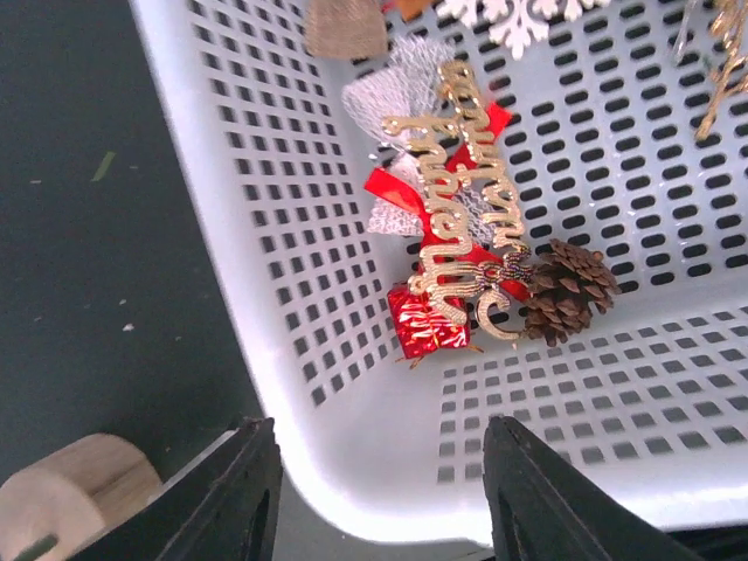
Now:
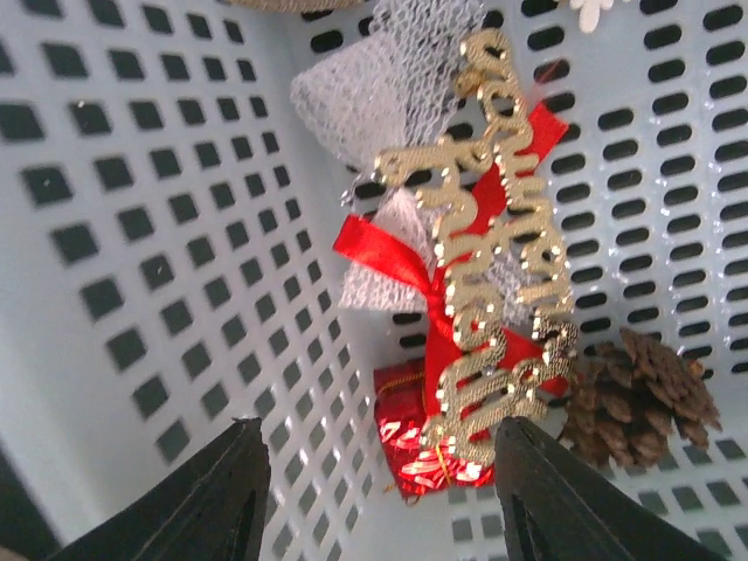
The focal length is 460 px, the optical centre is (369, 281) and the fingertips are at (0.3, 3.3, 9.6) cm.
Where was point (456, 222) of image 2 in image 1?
[432, 160]
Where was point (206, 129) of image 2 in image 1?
[294, 113]
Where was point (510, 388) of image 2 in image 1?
[476, 275]
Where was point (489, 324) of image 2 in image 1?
[457, 226]
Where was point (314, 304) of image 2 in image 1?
[352, 226]
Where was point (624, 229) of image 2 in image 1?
[557, 179]
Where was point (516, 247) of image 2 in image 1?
[478, 185]
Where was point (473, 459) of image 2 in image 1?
[448, 315]
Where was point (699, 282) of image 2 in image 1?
[615, 215]
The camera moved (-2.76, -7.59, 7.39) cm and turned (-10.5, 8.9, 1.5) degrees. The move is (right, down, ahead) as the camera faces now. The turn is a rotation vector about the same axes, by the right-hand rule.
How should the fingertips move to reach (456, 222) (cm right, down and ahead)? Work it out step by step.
Same point in image 1: (432, 160)
Lens distortion: small
With the camera's turn undone = (432, 160) rotated by (10.5, -8.9, -1.5) degrees = (357, 65)
Disparity in y = 65 - 222 = -157 px
Pixels from centre = 65 - 281 = -216 px
Depth = (focal length * move down - pixels from centre * move ahead) / disparity = (460 * (-7.59) - (-216) * 7.39) / (-157) = (-3491.4 - (-1596.24)) / (-157) = -1895.16 / (-157) = 12.1 cm
Right of the camera = (x - centre x) * depth / focal length = (456 - 369) * 12.1 / 460 = 2.3 cm
Down from the camera = (y - centre y) * depth / focal length = (222 - 281) * 12.1 / 460 = -1.6 cm
Offset = (right, down, depth) - fingertips = (2.3, -1.6, 12.1) - (0.3, 3.3, 9.6) = (2.0, -4.9, 2.5) cm
If I closed now, would that point be between the fingertips? no
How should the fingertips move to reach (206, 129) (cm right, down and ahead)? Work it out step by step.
Same point in image 1: (294, 113)
Lens distortion: small
With the camera's turn undone = (294, 113) rotated by (10.5, -8.9, -1.5) degrees = (201, 3)
Disparity in y = 3 - 129 = -126 px
Pixels from centre = 3 - 281 = -278 px
Depth = (focal length * move down - pixels from centre * move ahead) / disparity = (460 * (-7.59) - (-278) * 7.39) / (-126) = (-3491.4 - (-2054.42)) / (-126) = -1436.98 / (-126) = 11.4 cm
Right of the camera = (x - centre x) * depth / focal length = (206 - 369) * 11.4 / 460 = -4.0 cm
Down from the camera = (y - centre y) * depth / focal length = (129 - 281) * 11.4 / 460 = -3.8 cm
Offset = (right, down, depth) - fingertips = (-4.0, -3.8, 11.4) - (0.3, 3.3, 9.6) = (-4.3, -7.1, 1.8) cm
If I closed now, would that point be between the fingertips? no
